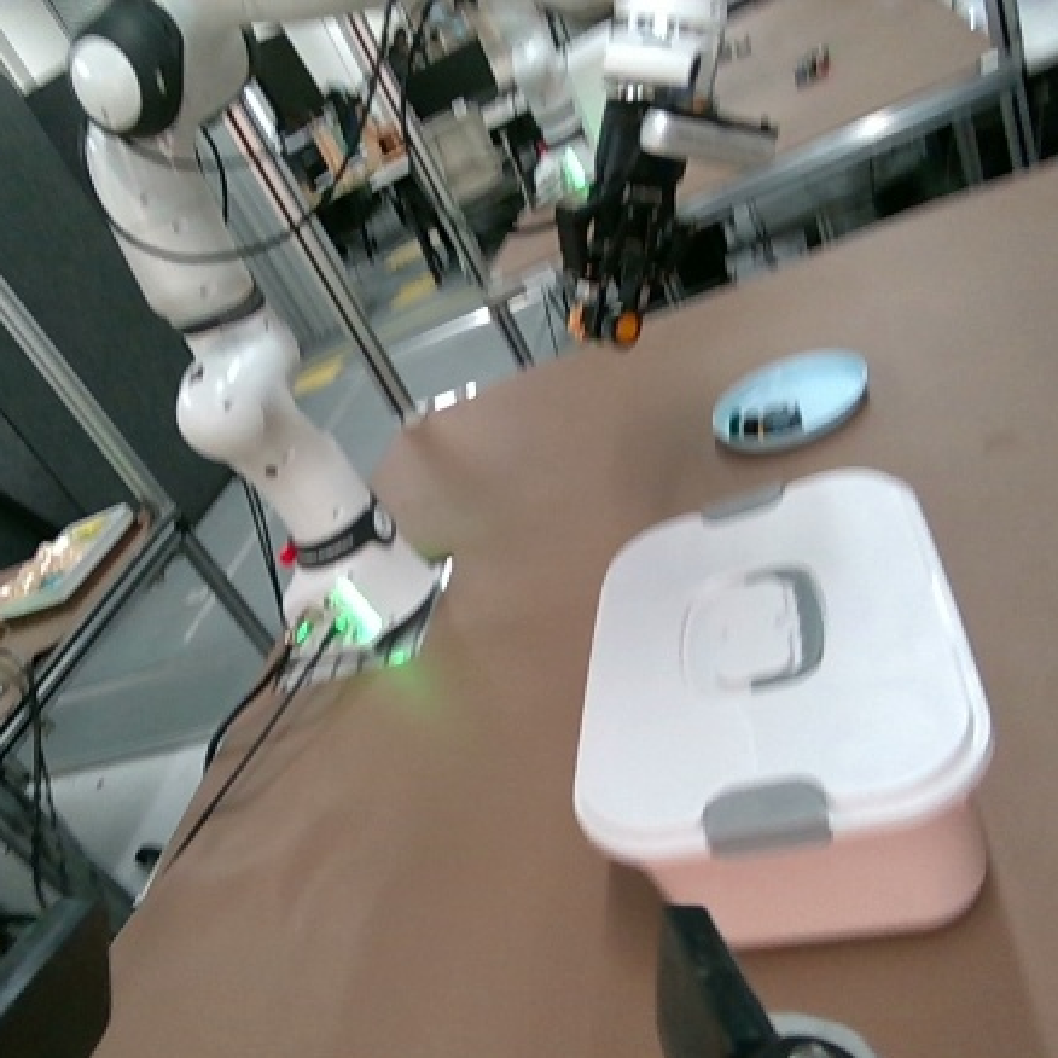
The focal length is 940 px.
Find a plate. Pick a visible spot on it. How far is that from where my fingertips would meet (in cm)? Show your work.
Where the fingertips would meet: pixel (393, 924), depth ≈ 16.4 cm
Plate: pixel (795, 399), depth ≈ 111.5 cm
Forward = object depth - fingertip depth = 111.5 - 16.4 = 95.1 cm
Right of the fingertips ≈ 41.8 cm
Down from the fingertips ≈ -28.0 cm
Straight-line distance = √(forward² + right² + down²) = √(95.1² + 41.8² + (-28.0)²) = 107.6 cm
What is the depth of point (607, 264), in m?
0.802
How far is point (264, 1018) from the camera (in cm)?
76.7
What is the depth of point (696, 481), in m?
1.102
